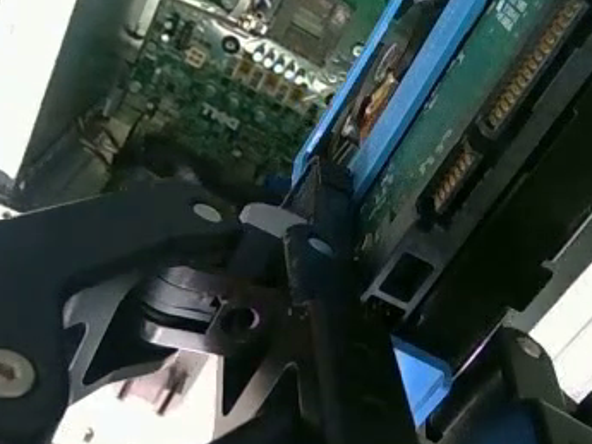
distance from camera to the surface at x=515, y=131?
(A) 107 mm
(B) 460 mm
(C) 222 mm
A
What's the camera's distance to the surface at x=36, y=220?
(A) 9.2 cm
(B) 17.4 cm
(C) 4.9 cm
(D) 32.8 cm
A
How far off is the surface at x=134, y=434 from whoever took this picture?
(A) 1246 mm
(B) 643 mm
B
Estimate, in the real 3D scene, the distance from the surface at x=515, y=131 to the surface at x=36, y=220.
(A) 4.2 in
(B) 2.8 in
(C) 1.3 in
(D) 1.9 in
B
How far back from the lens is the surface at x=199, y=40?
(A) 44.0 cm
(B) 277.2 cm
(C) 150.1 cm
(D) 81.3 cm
A
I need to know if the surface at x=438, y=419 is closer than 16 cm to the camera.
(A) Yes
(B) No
A
